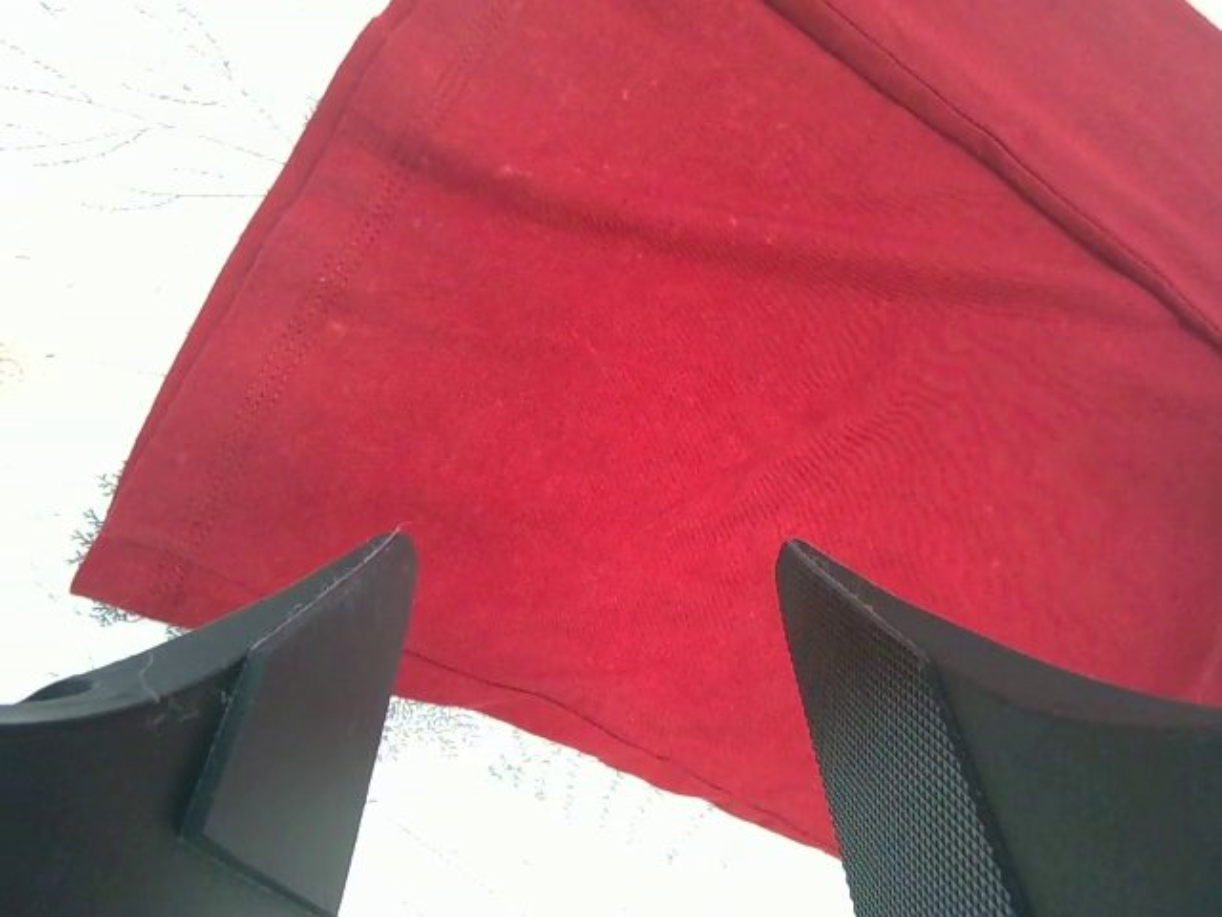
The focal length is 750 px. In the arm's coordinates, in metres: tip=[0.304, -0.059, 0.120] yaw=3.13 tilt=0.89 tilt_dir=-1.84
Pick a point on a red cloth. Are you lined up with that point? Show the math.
Red cloth: at (608, 297)
Going straight down, the gripper lands at: (501, 510)
Offset right in the image ≈ 0.035 m
Offset up in the image ≈ 0.071 m
Image right, in the arm's axes = (cos(yaw), sin(yaw)) = (cos(3.13), sin(3.13)) = (-1.000, 0.012)
Image up, in the arm's axes = (-sin(yaw), cos(yaw)) = (-0.012, -1.000)
Move = offset right × image right + offset up × image up = 0.035 × (-1.000, 0.012) + 0.071 × (-0.012, -1.000) = (-0.036, -0.071) m
Target = tip + move = (0.304, -0.059) + (-0.036, -0.071) = (0.268, -0.130) m
Length of the move = √((-0.036)² + (-0.071)²) = 0.080 m
Lined up (within 0.02 m)? 0.080 ≥ 0.02, so no
